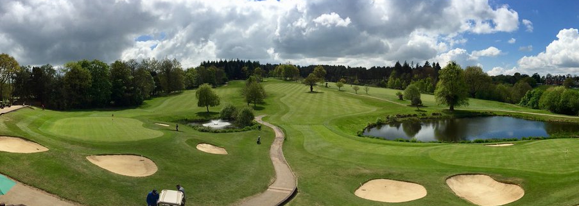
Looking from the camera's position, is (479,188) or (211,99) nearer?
(479,188)

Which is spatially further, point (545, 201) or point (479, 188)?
point (479, 188)

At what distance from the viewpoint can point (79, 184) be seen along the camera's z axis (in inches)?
855

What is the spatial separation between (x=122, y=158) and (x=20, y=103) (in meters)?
58.2

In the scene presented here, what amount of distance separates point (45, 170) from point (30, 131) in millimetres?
14590

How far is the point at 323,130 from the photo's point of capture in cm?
5604

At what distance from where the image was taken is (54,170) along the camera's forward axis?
913 inches

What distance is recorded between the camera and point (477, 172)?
27.2 meters

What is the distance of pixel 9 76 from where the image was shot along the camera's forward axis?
251 ft

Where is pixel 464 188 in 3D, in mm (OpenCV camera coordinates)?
(13215, 6438, 25014)

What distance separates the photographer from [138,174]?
25794 mm

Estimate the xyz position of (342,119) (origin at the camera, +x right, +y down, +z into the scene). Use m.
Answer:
(11.46, 3.43, 73.25)

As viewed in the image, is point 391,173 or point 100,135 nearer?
point 391,173

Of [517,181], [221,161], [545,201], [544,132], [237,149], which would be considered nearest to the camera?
[545,201]

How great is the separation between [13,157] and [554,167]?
1590 inches

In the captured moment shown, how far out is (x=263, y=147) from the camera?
41613 mm

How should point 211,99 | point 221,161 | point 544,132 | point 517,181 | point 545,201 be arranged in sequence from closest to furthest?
point 545,201 → point 517,181 → point 221,161 → point 544,132 → point 211,99

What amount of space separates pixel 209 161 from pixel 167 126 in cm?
2831

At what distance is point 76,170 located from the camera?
23.6 meters

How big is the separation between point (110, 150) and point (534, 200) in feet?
102

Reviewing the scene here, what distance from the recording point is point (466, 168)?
2847cm

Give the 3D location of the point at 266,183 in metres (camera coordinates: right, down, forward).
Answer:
(-1.63, 6.09, 26.64)

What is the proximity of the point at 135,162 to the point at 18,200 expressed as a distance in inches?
374
